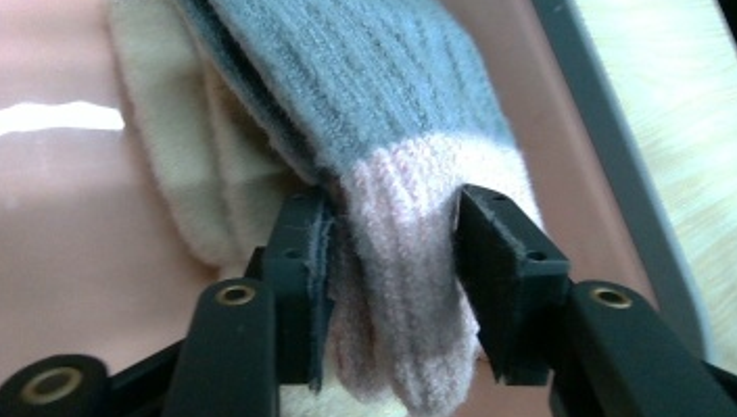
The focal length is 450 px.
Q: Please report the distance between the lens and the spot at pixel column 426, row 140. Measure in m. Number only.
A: 0.106
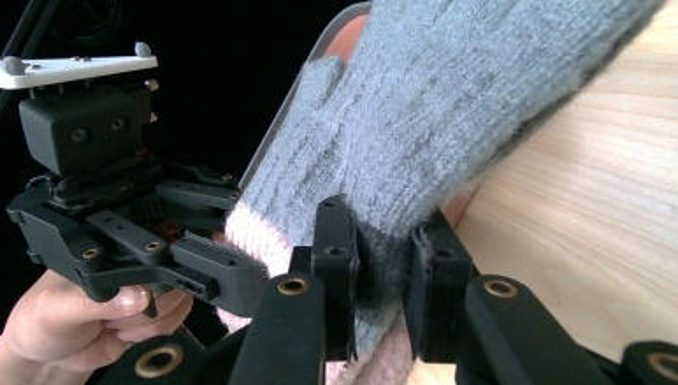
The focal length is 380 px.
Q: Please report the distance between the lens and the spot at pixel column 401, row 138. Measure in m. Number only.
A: 0.092
